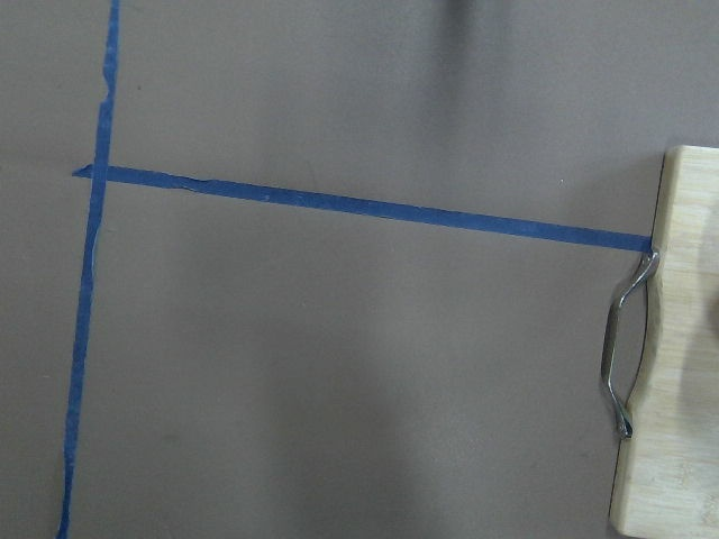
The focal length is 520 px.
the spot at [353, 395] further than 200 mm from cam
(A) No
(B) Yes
B
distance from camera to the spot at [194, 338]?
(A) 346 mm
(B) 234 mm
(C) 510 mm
A
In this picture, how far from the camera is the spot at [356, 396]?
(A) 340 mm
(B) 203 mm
A
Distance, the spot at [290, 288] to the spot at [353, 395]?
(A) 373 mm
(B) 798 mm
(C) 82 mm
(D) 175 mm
C
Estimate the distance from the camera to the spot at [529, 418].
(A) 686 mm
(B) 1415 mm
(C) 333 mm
C
